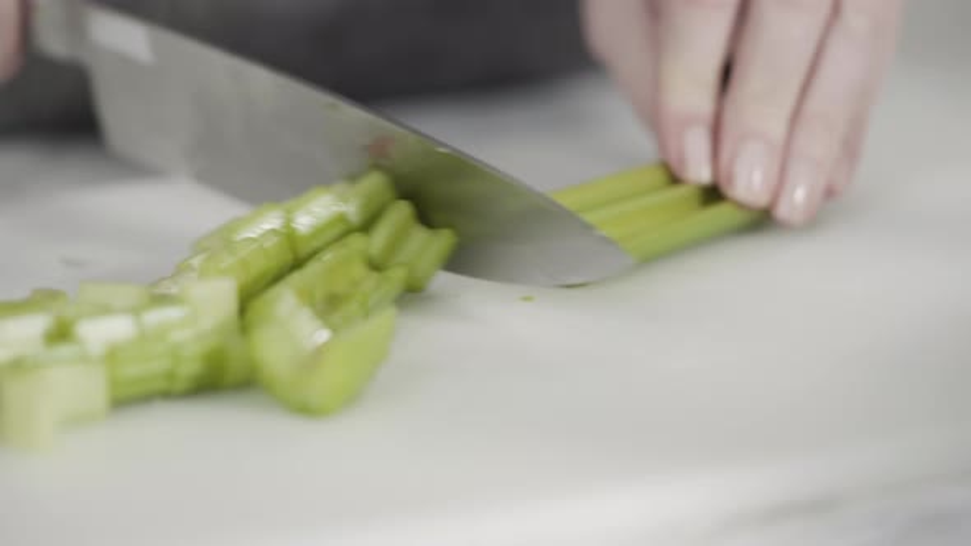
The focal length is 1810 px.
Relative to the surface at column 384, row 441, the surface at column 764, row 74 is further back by 4.0 inches.
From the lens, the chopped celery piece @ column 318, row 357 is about 17.1 inches away.
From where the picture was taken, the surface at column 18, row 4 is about 22.2 inches away.
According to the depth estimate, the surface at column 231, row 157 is 21.3 inches from the camera.
